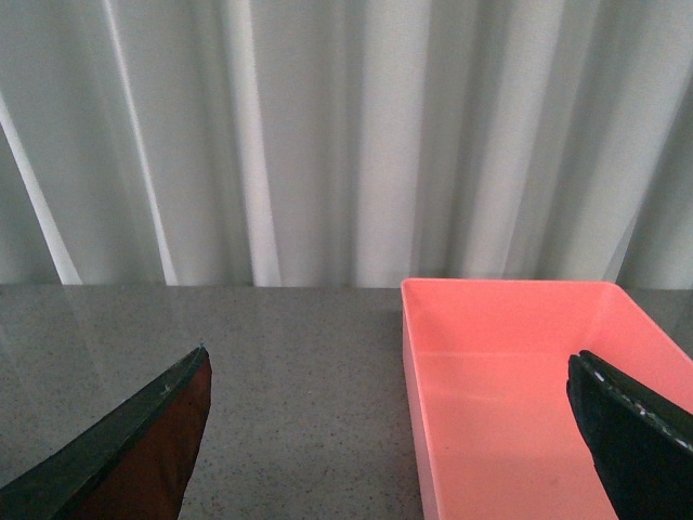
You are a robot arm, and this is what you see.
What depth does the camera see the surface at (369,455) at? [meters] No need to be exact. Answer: 0.40 meters.
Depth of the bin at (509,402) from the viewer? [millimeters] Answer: 469 millimeters.
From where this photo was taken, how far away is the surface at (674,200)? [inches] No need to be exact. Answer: 24 inches.
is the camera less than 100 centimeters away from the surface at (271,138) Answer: Yep.
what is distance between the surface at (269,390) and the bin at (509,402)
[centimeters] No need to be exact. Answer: 26 centimeters.
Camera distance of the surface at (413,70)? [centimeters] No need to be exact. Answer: 51 centimeters.
